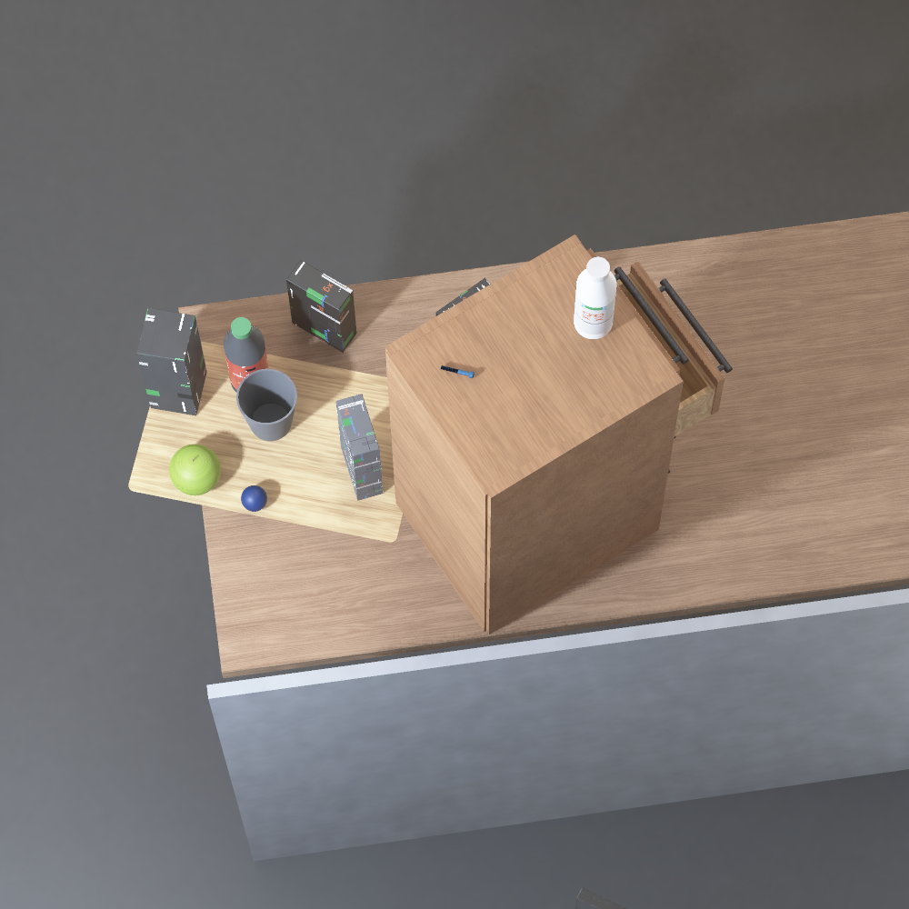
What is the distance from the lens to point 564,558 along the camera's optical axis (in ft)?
14.197

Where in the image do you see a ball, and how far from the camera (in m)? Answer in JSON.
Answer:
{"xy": [254, 498], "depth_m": 4.471}

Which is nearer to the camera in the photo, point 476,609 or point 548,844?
point 476,609

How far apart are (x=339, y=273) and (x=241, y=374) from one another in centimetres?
86.9

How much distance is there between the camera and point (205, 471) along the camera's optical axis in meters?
4.459

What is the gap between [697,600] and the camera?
444.8cm

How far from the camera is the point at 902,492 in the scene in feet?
14.796

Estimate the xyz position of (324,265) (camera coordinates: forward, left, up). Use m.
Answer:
(5.335, 0.233, 0.337)

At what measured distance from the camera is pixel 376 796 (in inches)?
183.95

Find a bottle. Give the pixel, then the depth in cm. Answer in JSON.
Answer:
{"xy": [244, 351], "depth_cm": 443.3}

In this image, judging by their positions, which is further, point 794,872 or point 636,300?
point 794,872

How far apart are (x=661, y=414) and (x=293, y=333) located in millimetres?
800

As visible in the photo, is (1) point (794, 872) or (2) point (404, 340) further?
(1) point (794, 872)

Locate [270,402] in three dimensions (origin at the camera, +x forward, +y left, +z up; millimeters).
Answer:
(4562, 281, 80)

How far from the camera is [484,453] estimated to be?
3928 millimetres

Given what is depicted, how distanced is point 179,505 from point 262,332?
642mm

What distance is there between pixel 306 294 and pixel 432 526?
0.413m

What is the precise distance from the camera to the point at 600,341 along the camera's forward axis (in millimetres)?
3987

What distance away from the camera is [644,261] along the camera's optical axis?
465.6 cm
